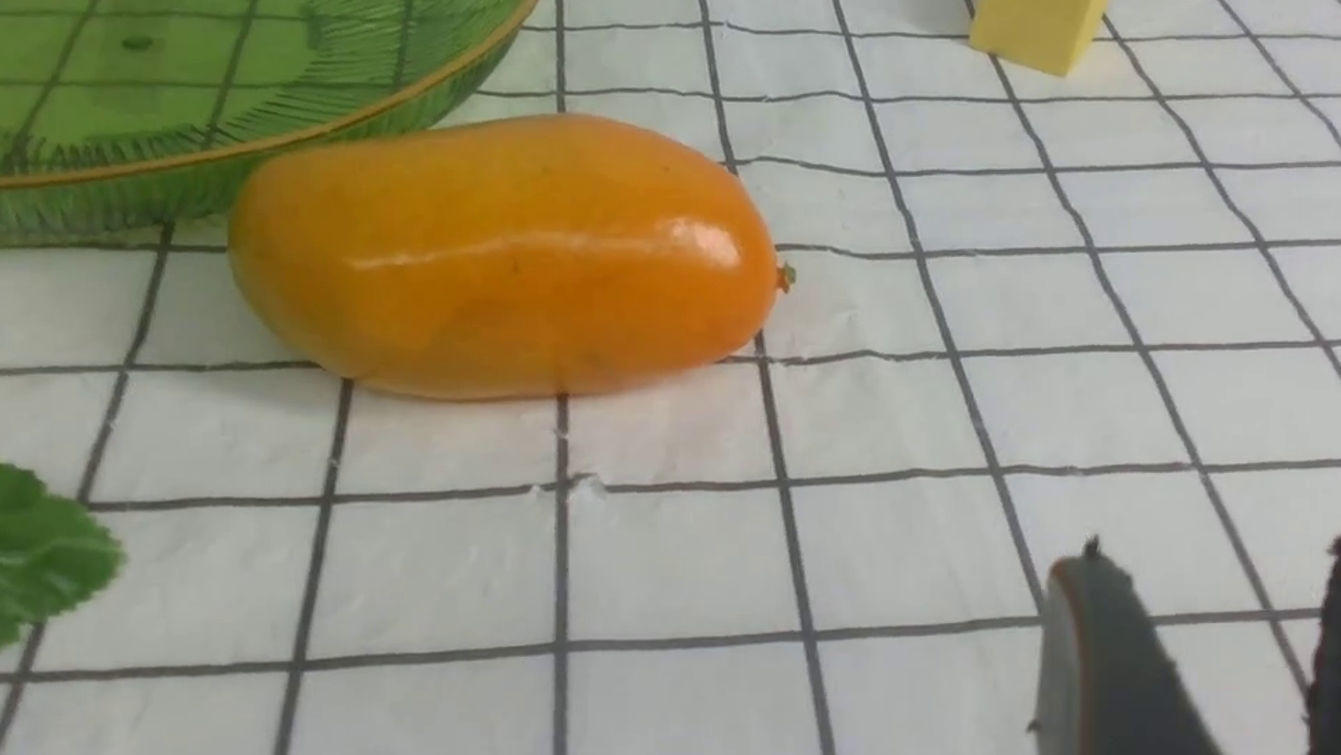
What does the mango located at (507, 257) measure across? Roughly 61 mm.
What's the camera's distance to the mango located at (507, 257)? Roughly 258 mm.
